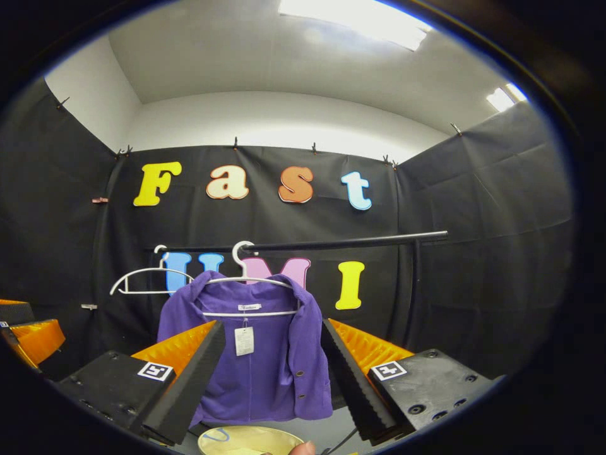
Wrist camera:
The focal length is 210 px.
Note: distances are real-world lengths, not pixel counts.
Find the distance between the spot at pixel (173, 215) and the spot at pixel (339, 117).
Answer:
70.4in.
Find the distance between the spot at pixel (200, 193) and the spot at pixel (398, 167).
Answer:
54.1in.
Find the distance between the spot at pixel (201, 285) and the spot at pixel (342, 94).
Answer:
94.6in.
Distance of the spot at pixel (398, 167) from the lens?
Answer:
53.6in.
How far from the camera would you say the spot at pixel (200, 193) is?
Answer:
37.7in.
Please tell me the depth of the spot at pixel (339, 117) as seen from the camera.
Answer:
68.0in.
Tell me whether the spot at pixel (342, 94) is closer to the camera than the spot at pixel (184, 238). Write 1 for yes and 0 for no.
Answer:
0
